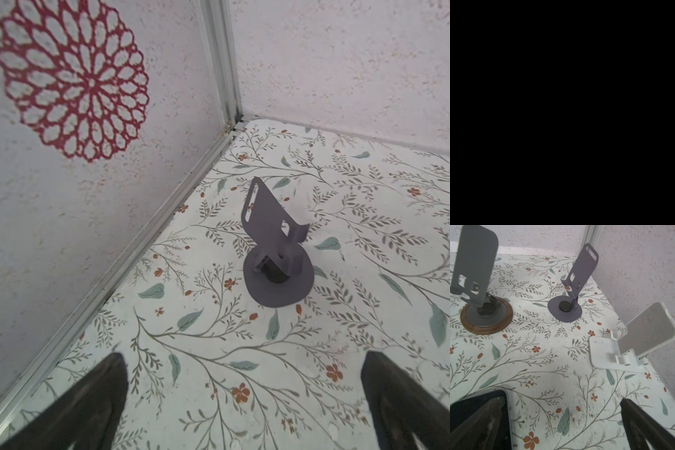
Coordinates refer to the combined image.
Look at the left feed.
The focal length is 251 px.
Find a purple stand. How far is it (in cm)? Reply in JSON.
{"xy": [273, 249], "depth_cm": 23.7}
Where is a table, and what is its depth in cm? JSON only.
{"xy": [415, 319], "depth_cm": 25.3}
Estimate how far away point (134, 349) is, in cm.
27.5
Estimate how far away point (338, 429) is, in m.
0.21
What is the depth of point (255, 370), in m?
0.25
